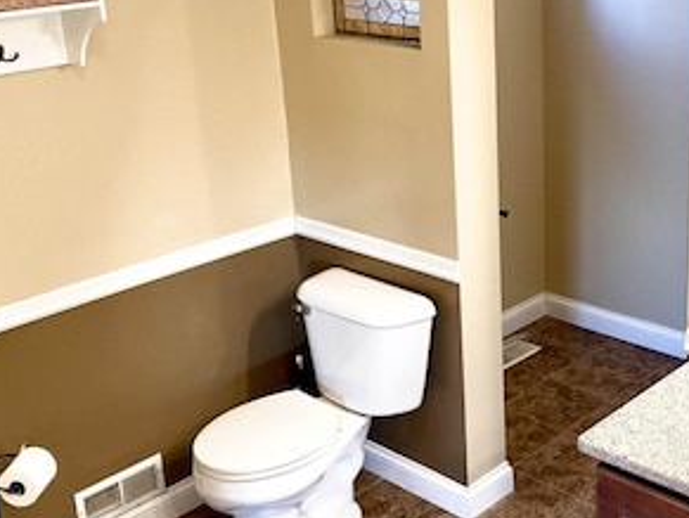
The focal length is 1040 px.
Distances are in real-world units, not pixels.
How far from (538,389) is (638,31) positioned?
149 cm

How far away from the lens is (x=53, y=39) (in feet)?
9.70

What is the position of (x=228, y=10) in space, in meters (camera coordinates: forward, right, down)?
(3.30, -0.36, -0.78)

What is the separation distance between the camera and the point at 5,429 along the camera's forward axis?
3.14m

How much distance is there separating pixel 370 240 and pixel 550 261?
5.13 feet

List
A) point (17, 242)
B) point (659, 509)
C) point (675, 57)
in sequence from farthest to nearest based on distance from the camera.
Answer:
point (675, 57)
point (17, 242)
point (659, 509)

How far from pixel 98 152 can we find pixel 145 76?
264 mm

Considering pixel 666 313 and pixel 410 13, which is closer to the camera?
pixel 410 13

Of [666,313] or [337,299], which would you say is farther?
[666,313]

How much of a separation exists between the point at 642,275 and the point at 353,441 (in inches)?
65.9

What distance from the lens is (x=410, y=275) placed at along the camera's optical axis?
3323 mm

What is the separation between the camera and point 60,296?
3.15m

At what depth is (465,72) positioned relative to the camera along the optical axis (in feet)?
9.79

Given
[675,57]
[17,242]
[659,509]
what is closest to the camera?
[659,509]

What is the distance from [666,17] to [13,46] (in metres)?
2.35

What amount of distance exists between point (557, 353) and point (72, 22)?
248 centimetres

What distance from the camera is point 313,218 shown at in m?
3.59

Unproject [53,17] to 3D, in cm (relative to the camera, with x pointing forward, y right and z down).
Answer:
(294, -79, -66)

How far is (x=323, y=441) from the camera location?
10.5 feet

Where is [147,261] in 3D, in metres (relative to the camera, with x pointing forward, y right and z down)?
(3.32, -0.60, 0.00)

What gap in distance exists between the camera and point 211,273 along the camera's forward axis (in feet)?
11.4

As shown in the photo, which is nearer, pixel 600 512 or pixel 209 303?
pixel 600 512

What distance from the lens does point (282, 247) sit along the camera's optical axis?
12.0 feet
